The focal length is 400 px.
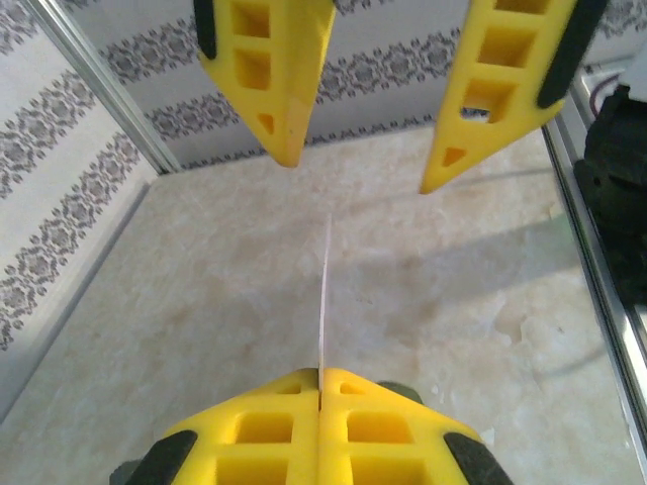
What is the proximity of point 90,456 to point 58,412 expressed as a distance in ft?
0.32

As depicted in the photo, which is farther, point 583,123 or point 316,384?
point 583,123

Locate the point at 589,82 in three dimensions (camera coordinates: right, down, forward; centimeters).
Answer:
(39.4, -23.6, 56.6)

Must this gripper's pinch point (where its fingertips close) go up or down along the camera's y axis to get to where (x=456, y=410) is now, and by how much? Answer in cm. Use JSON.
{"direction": "down", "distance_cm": 11.1}

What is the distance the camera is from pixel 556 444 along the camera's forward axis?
0.31 m

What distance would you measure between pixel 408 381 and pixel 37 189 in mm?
632

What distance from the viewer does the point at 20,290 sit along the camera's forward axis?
0.59m

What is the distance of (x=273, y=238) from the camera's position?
0.58 m

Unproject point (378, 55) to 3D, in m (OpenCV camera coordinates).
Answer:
(0.099, -0.306, 0.633)

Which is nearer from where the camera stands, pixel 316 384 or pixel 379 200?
pixel 316 384

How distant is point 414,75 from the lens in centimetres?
64.8

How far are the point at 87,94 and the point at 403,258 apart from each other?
25.85 inches

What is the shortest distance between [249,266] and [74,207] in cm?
36.4

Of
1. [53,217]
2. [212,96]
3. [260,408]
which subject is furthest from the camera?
[212,96]

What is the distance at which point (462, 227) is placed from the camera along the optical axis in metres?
0.48

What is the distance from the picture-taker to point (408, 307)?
432 millimetres

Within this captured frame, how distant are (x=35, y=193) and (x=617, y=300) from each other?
2.572 ft

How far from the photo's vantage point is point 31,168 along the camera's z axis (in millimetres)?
625

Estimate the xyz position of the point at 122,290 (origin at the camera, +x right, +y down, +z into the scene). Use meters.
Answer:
(-0.305, 0.070, 0.622)

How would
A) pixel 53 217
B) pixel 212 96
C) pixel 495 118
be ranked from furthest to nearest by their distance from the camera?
pixel 212 96 > pixel 53 217 > pixel 495 118

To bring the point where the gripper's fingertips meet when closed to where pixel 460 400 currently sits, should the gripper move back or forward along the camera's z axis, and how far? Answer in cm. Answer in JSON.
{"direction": "forward", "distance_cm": 25.9}

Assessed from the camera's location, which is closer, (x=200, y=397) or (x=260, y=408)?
(x=260, y=408)

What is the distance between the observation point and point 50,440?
0.48 meters

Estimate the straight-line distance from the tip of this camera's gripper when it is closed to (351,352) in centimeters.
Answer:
33.8

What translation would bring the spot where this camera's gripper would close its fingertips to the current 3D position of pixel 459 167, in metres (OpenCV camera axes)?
(0.036, -0.055, 0.010)

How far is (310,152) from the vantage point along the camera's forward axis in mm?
694

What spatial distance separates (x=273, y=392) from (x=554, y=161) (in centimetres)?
54.0
